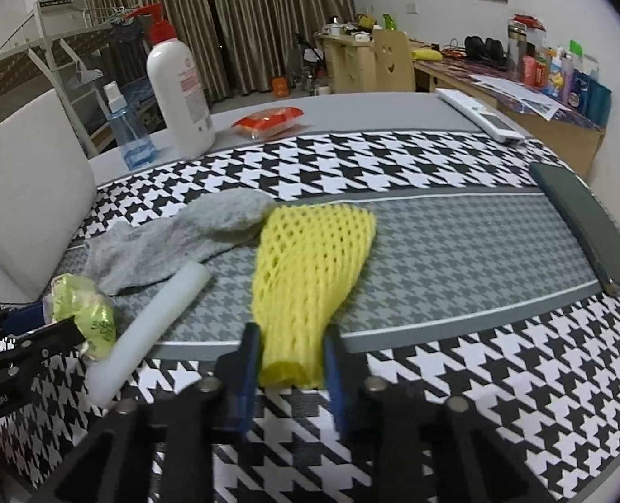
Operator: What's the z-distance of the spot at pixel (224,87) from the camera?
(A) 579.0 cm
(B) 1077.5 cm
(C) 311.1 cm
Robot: C
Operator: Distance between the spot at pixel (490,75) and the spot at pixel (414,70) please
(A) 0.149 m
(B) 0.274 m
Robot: B
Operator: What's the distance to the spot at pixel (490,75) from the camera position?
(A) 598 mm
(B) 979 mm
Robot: A
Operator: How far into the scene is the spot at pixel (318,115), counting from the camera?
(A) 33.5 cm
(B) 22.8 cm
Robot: A
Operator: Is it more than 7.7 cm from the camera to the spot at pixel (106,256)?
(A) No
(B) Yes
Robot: B
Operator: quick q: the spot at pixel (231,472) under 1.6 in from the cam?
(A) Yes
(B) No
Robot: B
